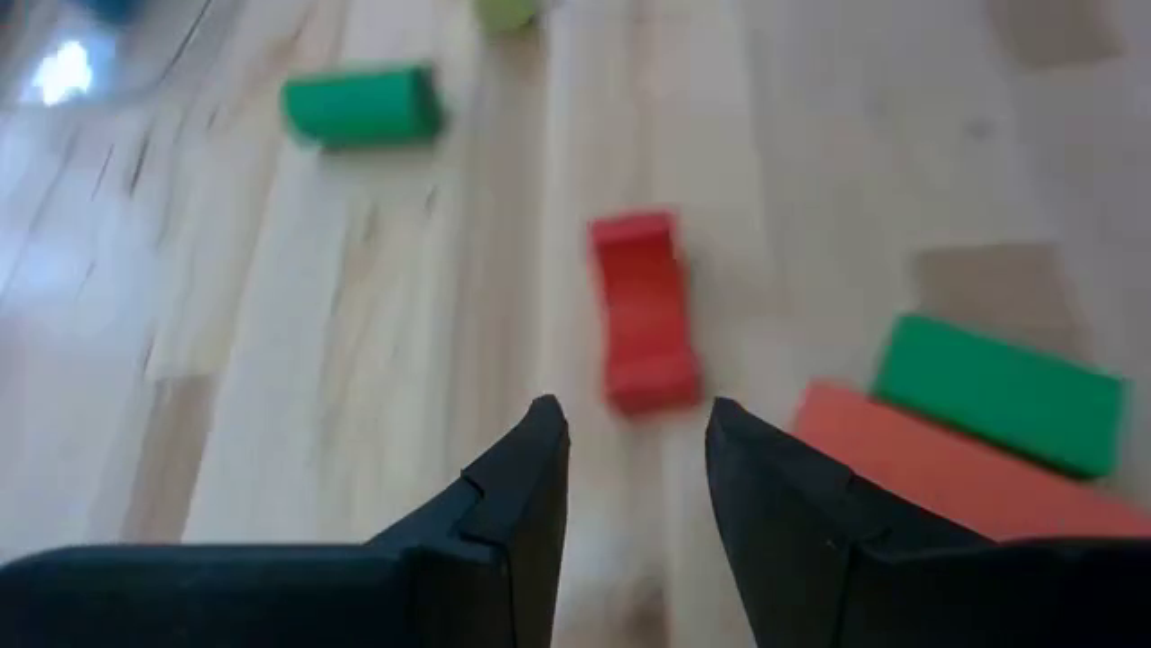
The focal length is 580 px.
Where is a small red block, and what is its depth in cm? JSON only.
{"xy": [653, 366], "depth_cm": 17.0}
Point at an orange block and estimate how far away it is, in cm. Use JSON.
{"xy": [948, 474], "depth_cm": 15.9}
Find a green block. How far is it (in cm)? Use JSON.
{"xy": [997, 389], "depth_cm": 16.6}
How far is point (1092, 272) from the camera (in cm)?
18.7
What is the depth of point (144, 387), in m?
0.237
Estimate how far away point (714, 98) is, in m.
0.241
